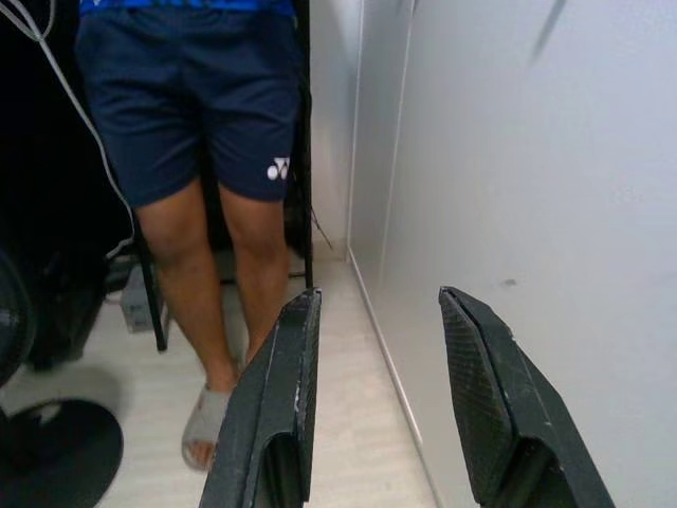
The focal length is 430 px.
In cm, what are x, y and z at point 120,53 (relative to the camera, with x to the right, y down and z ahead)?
(-30.6, -27.3, 59.9)

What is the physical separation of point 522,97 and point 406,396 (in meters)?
0.64

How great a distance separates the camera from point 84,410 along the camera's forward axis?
35.16 inches

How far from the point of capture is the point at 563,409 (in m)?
0.07

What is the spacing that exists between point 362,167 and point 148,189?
566mm

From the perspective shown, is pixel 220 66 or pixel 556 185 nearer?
pixel 556 185

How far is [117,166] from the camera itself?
2.128 ft

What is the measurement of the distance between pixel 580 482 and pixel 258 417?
0.05m

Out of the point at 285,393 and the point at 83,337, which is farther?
the point at 83,337

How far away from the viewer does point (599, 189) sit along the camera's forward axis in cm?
33.9

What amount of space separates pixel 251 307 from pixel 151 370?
0.34m

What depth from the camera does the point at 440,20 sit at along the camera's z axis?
0.60m

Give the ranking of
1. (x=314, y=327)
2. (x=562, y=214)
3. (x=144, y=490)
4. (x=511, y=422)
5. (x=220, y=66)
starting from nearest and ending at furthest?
(x=511, y=422) < (x=314, y=327) < (x=562, y=214) < (x=220, y=66) < (x=144, y=490)

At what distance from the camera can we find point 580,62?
349 mm

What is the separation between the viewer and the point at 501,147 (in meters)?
0.47

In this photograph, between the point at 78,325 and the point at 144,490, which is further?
the point at 78,325

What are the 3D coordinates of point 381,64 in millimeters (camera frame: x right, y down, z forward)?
(87, -380, 884)

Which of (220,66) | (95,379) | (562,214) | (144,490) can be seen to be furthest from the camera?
(95,379)

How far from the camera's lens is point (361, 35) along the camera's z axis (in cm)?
101.8

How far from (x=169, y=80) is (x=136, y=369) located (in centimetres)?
68.7

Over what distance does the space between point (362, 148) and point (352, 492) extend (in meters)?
0.76

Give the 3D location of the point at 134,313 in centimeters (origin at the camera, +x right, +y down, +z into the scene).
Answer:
(-49.8, 15.8, 104.7)

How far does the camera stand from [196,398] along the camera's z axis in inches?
37.18
